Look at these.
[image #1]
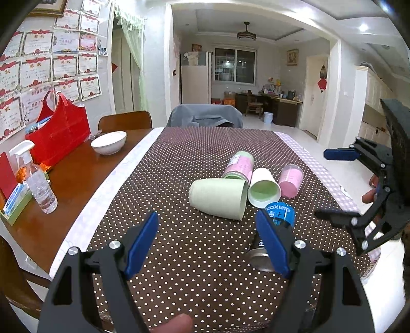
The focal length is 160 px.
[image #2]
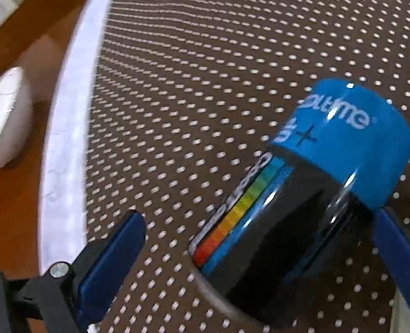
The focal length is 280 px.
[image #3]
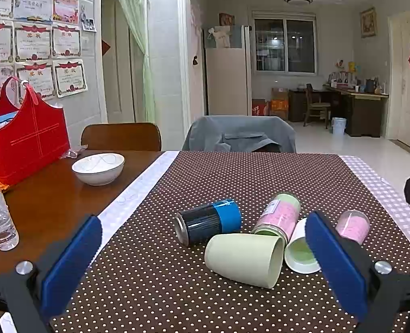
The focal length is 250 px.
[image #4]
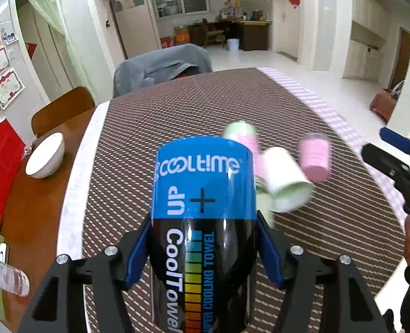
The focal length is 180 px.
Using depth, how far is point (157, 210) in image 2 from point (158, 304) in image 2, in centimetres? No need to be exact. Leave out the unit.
7
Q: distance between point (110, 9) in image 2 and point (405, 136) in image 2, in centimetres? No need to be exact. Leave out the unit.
43
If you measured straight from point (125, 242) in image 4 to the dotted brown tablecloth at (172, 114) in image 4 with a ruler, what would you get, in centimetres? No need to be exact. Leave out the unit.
42
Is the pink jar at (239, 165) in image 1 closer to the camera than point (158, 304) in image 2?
No
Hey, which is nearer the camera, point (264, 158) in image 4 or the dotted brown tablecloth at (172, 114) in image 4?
point (264, 158) in image 4
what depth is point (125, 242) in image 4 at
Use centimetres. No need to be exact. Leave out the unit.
8
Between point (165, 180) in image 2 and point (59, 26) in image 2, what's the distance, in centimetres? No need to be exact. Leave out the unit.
47
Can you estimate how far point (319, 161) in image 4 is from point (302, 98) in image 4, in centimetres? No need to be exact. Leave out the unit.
32
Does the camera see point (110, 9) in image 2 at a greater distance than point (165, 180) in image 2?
Yes
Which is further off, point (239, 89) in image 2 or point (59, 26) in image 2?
point (59, 26) in image 2
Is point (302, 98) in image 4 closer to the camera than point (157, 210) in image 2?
No
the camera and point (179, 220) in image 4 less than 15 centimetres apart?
Yes
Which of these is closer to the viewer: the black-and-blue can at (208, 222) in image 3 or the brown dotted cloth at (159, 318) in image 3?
brown dotted cloth
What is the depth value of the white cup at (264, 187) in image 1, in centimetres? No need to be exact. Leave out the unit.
33
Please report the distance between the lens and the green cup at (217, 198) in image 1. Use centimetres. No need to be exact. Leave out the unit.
28
